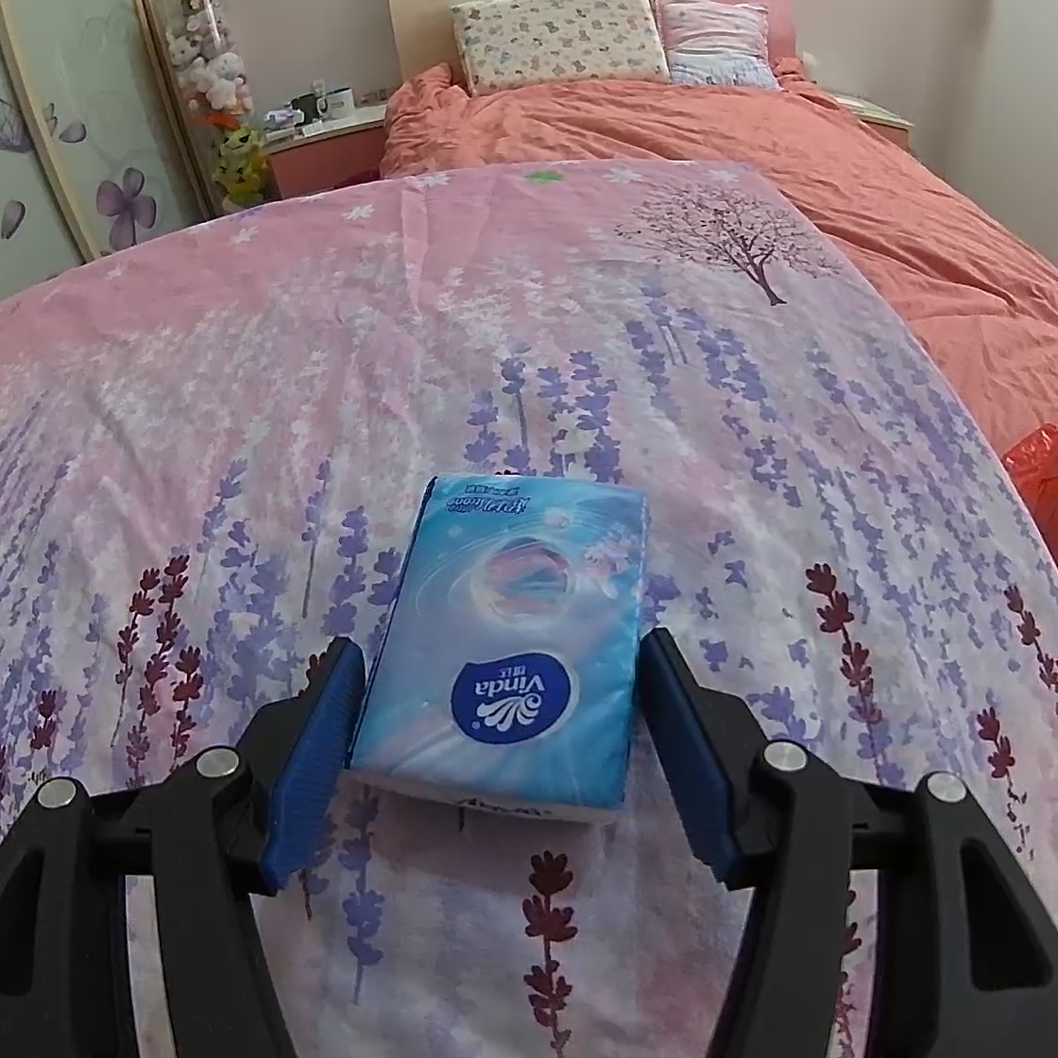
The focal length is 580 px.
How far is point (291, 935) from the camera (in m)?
0.090
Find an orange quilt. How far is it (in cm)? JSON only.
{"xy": [834, 169], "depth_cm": 99.6}
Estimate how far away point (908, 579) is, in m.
0.127
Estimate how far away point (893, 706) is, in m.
0.108
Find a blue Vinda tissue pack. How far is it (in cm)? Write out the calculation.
Pixel: (504, 624)
Endpoints: (387, 626), (636, 660)
Size in the image = sqrt((636 - 387)^2 + (660 - 626)^2) = 251 px
Actual size: about 4.8 cm
Depth = focal length * actual size / size in the image = 580 * 4.8 / 251 = 11.1 cm
